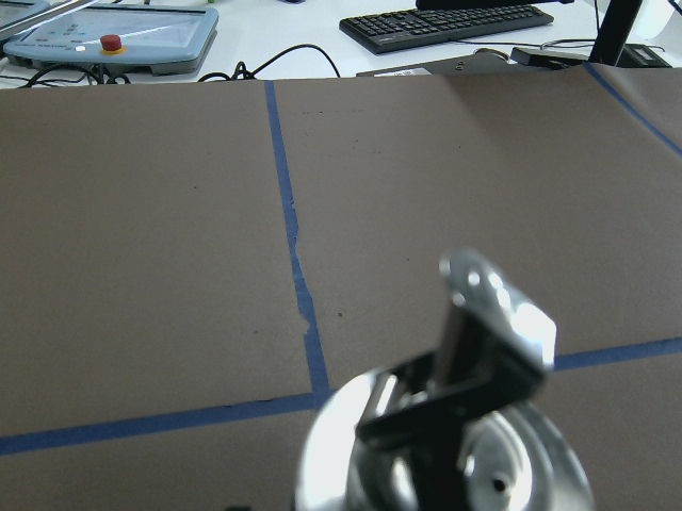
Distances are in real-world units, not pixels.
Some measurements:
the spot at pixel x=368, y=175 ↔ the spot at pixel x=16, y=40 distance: 68 cm
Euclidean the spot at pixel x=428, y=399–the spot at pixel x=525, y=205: 30 cm
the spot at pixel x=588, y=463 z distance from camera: 26 cm
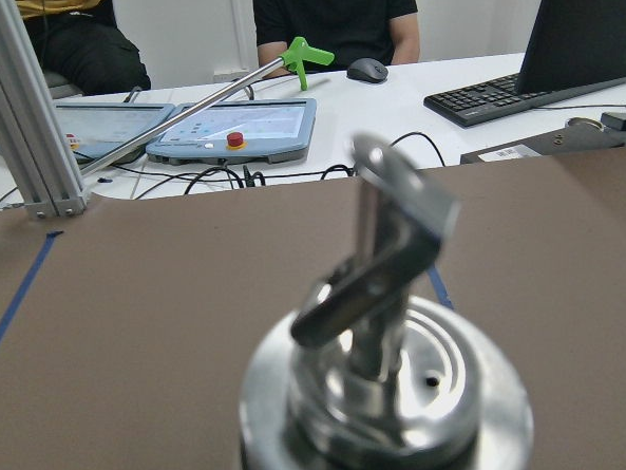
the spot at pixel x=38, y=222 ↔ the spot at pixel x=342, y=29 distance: 111 cm
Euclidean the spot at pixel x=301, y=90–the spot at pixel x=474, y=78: 41 cm
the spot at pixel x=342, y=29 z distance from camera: 142 cm
